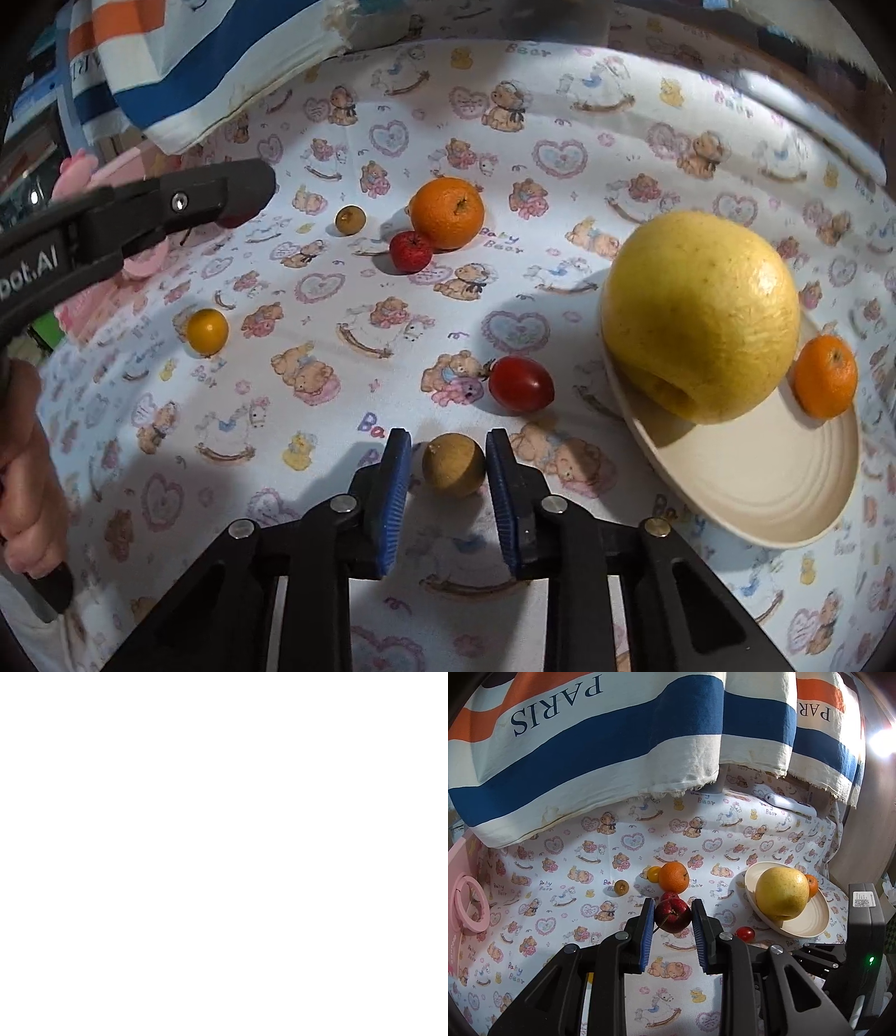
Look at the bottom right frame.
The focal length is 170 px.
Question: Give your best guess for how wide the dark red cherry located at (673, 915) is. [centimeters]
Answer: 2.6

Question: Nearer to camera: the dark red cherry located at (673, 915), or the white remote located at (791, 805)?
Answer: dark red cherry

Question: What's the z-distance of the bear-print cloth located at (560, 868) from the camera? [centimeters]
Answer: 25.7

